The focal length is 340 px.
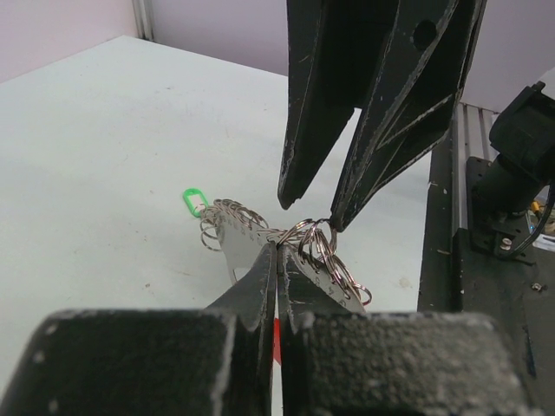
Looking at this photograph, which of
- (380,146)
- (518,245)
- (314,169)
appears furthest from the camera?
(518,245)

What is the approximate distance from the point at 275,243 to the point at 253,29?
2.314ft

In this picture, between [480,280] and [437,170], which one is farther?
[437,170]

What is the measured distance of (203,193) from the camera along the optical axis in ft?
1.357

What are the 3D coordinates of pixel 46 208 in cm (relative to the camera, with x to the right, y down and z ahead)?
(-26.0, -0.2, 37.3)

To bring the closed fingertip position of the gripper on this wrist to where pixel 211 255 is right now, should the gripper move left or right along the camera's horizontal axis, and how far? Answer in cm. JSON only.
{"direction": "left", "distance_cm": 7.0}

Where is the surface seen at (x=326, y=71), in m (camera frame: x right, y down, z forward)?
(0.020, -0.061, 0.149)

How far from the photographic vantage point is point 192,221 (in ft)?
1.252

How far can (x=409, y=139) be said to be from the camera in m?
0.166

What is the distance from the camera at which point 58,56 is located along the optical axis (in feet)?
2.058

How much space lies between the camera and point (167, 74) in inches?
24.99

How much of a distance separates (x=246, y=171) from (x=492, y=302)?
1.052ft

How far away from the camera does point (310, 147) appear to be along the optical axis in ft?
0.522

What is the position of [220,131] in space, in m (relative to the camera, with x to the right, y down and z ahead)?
(-0.091, -0.121, 0.516)

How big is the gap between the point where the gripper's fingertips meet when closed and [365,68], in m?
0.103

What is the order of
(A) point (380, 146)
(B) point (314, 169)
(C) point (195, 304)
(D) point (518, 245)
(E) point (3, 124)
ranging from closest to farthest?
(A) point (380, 146) < (B) point (314, 169) < (C) point (195, 304) < (D) point (518, 245) < (E) point (3, 124)

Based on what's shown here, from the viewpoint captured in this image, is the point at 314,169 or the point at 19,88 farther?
the point at 19,88

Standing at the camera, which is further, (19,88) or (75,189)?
(19,88)

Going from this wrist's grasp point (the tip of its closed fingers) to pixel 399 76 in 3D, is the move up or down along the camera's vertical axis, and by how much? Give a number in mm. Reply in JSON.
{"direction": "up", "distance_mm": 67}

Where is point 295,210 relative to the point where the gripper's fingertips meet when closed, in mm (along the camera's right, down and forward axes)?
(20, -18, 262)

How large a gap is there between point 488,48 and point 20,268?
30.03 inches

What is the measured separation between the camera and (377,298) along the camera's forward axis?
0.335 meters

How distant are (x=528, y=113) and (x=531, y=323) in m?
0.216

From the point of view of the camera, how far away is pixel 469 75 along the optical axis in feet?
2.094

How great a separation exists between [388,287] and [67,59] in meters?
0.692

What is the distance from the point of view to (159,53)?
698mm

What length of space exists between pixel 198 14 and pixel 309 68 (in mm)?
732
